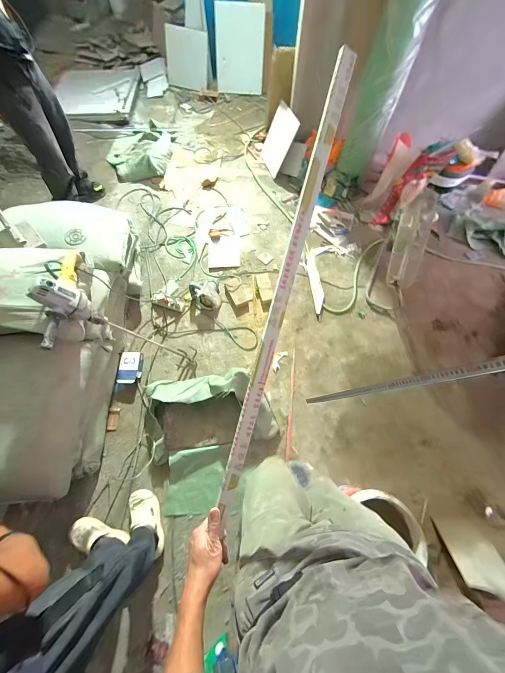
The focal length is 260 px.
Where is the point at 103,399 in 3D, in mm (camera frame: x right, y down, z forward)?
(-785, 331, 1369)

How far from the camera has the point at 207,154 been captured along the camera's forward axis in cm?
224.7

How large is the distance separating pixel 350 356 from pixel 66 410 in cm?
147.6

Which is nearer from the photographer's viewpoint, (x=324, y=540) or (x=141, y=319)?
(x=324, y=540)

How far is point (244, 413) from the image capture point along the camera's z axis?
0.509 metres

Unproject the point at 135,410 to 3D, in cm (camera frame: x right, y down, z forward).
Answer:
(-66.2, 41.9, 146.5)

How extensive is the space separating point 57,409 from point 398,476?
162.6 centimetres

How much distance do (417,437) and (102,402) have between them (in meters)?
1.681

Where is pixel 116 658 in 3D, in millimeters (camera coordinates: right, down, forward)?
(-577, 1375, 1107)

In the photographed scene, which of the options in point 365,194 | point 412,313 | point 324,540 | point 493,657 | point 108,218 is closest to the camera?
point 493,657

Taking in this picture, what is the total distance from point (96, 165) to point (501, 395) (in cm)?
324.4

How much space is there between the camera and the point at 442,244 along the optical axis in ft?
6.149

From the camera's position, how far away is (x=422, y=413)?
141.0cm

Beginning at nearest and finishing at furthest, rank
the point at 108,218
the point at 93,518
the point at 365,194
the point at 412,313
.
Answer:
the point at 93,518, the point at 108,218, the point at 412,313, the point at 365,194

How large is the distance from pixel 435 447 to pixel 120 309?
1895 millimetres

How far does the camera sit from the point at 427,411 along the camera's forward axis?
4.619ft

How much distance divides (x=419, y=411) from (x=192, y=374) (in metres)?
1.279

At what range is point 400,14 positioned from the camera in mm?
1371

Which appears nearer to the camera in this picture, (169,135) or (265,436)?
(265,436)

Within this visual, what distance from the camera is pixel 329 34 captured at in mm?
1626

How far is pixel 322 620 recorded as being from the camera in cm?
30.2

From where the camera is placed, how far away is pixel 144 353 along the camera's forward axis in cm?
157.1

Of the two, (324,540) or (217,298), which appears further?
(217,298)
